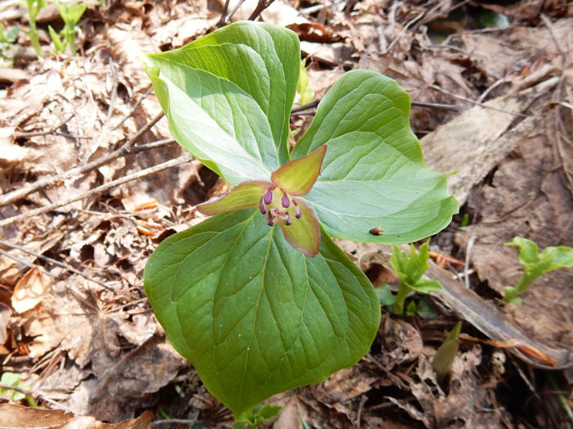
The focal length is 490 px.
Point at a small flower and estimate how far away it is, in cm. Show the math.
Pixel: (281, 200)
Endpoints: (197, 205), (305, 202)
Span in the image = √((305 − 197)² + (205 − 202)²) = 108 px
Physical span ≈ 4.9 cm
Depth = focal length × physical span / span in the image = 490 × 4.9 / 108 = 22.2 cm
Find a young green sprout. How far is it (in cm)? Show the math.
Pixel: (411, 273)
Endpoints: (401, 313), (413, 246)
Span in the image = √((413 − 401)² + (313 − 246)²) = 68 px
Physical span ≈ 4.0 cm
Depth = focal length × physical span / span in the image = 490 × 4.0 / 68 = 28.8 cm
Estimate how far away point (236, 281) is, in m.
0.24
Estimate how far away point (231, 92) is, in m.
0.25
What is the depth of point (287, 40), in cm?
24.4
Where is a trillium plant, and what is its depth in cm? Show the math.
Pixel: (281, 212)
Endpoints: (268, 395), (291, 32)
Span in the image = √((291 − 268)² + (395 − 32)²) = 364 px
Physical span ≈ 17.9 cm
Depth = focal length × physical span / span in the image = 490 × 17.9 / 364 = 24.1 cm
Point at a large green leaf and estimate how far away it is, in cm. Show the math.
Pixel: (259, 308)
Endpoints: (146, 273), (372, 340)
Span in the image = √((372 − 146)² + (340 − 273)²) = 236 px
Physical span ≈ 11.4 cm
Depth = focal length × physical span / span in the image = 490 × 11.4 / 236 = 23.7 cm
